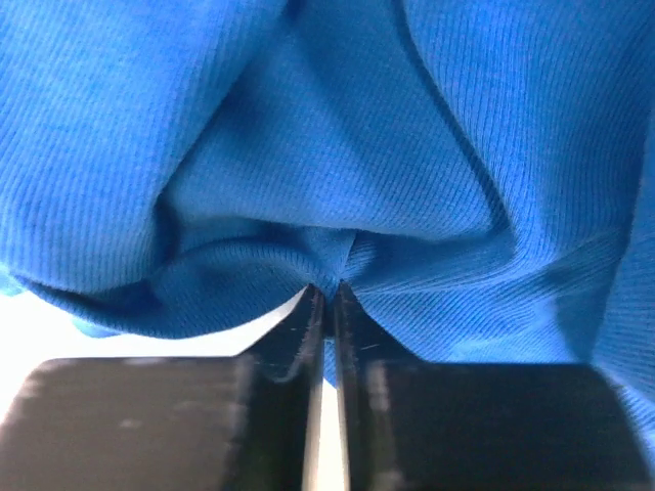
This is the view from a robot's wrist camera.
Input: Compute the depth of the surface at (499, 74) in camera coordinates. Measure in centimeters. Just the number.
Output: 9.2
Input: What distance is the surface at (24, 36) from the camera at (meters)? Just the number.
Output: 0.083
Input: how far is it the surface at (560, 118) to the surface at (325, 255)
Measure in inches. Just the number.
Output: 2.9
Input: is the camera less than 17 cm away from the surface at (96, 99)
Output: yes
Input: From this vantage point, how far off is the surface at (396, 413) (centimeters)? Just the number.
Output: 3.2
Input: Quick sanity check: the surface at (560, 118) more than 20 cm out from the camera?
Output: no
